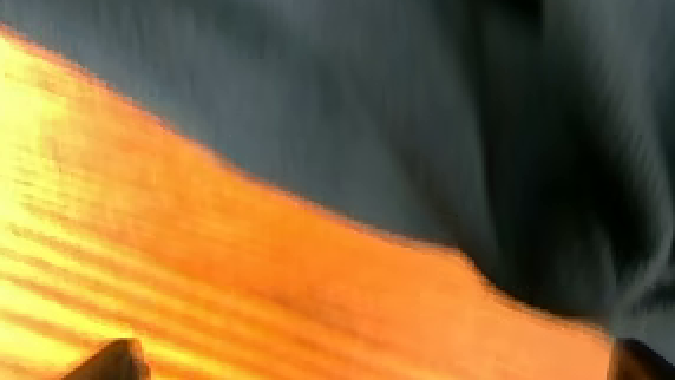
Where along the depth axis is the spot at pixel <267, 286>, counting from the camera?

Somewhere near 15.5 cm.

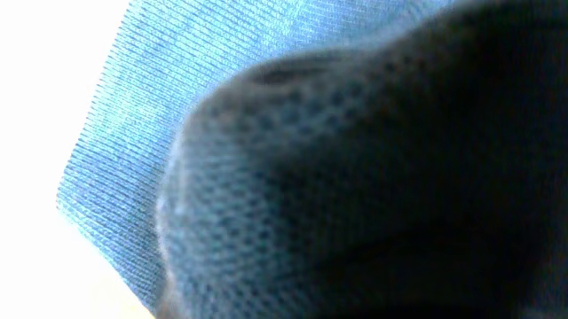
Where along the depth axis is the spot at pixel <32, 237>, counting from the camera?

Somewhere near 8.2 cm.

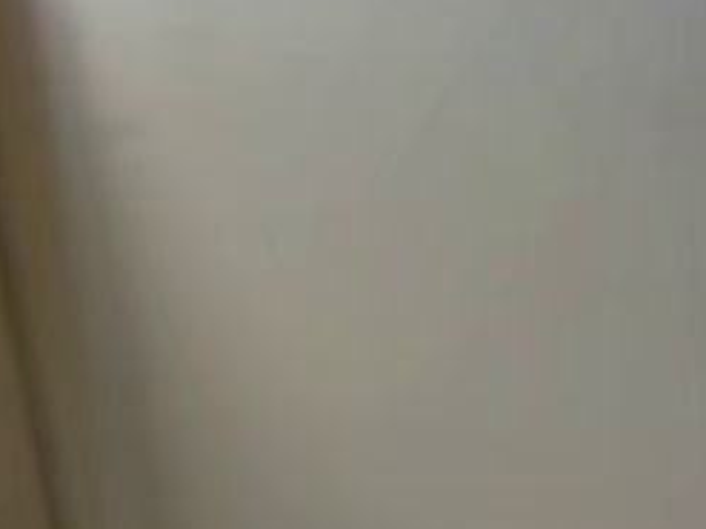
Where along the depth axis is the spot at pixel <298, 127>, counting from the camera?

Somewhere near 69.2 cm.

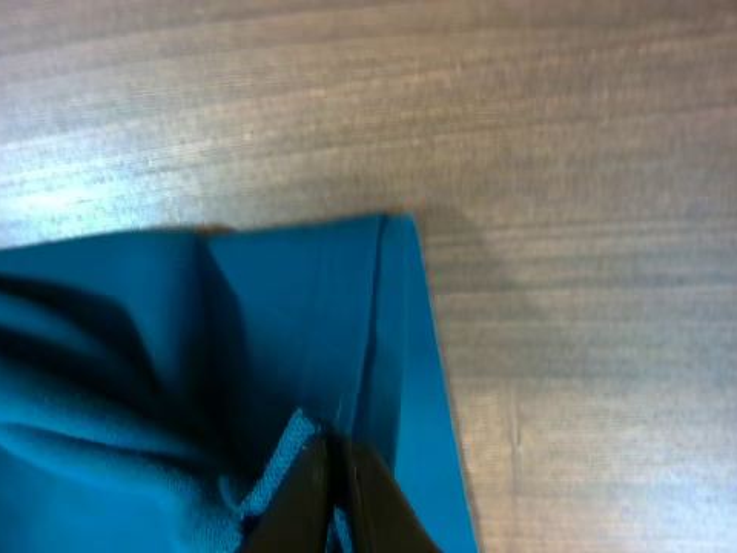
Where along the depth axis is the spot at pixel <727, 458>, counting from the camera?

Somewhere near 22.5 cm.

